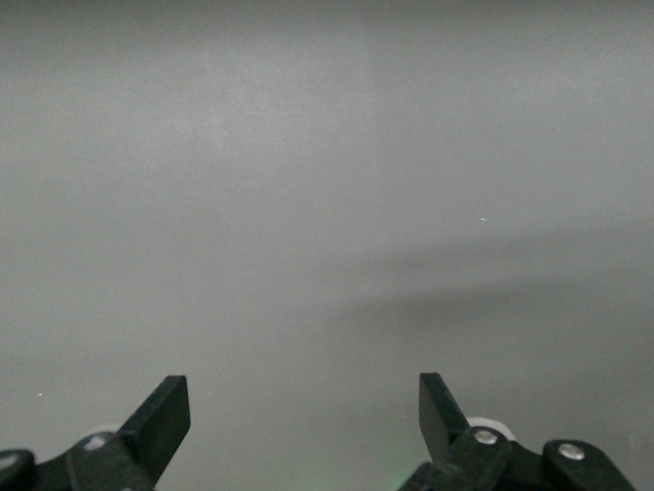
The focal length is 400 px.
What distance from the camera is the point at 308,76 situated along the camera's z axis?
522mm

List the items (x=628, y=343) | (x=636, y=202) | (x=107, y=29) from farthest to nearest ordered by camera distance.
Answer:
1. (x=628, y=343)
2. (x=636, y=202)
3. (x=107, y=29)

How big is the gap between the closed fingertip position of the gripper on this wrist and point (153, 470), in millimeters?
61

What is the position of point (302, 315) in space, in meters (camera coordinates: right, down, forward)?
(-0.040, 0.097, 0.587)

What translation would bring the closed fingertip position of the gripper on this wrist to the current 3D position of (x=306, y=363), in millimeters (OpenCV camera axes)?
(-26, 110, 437)

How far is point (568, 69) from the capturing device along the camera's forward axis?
1.696 ft

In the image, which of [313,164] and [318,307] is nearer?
[313,164]

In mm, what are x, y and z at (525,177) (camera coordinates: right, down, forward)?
(270, -100, 545)

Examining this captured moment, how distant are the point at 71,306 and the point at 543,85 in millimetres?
738

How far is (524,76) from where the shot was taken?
0.519 m

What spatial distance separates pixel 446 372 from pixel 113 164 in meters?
0.569

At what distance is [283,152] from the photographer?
542 mm

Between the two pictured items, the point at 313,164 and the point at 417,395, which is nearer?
the point at 313,164

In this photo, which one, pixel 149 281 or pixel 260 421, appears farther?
pixel 260 421

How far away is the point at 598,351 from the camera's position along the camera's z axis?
1.948 ft

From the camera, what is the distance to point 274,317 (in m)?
0.587

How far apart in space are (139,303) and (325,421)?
1.105 ft

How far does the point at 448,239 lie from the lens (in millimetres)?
563

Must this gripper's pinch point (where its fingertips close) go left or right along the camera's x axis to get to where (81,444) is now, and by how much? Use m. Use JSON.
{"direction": "left", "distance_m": 0.058}

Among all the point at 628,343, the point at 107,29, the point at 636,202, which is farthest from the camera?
the point at 628,343

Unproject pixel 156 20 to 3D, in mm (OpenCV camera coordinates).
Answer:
(-225, -297, 510)

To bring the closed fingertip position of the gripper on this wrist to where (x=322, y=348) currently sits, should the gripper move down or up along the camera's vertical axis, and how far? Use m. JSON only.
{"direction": "down", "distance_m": 0.086}

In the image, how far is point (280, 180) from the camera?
0.549 meters

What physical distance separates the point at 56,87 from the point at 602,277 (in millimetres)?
808

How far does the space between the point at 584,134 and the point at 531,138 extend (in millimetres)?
71

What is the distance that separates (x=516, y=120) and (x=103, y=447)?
0.574 metres

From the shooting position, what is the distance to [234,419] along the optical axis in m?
0.621
